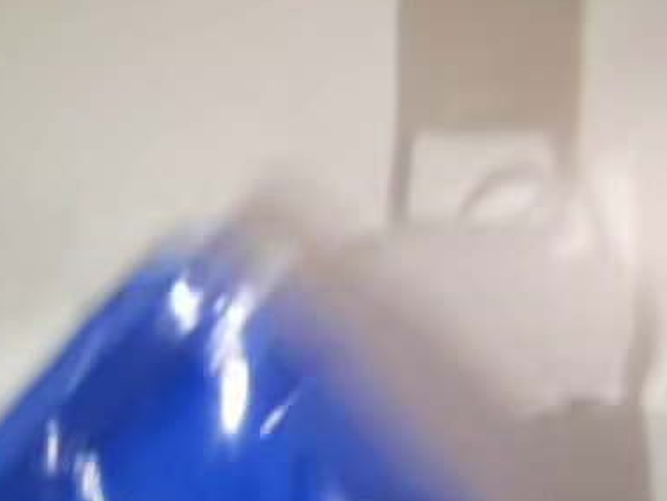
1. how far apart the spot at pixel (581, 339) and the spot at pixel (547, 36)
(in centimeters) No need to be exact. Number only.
9
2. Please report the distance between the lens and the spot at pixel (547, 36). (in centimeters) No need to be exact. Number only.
18
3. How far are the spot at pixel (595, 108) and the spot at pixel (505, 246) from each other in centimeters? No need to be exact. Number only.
5
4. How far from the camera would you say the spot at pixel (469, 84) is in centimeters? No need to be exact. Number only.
18
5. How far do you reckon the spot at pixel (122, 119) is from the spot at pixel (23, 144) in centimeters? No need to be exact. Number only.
3
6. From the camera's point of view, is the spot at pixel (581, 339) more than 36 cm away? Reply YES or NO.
NO
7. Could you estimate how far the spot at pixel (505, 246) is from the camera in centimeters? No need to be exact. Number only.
18
